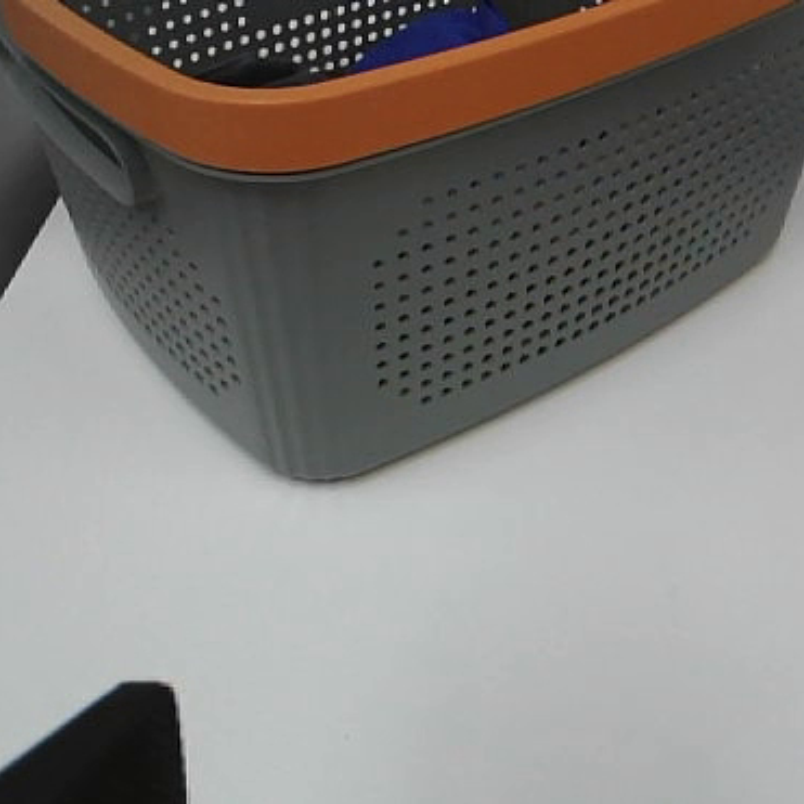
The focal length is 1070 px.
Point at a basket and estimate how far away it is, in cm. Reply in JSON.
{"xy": [365, 261], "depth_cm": 38.2}
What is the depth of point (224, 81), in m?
0.573
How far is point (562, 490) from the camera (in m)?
0.480
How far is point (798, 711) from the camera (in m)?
0.410
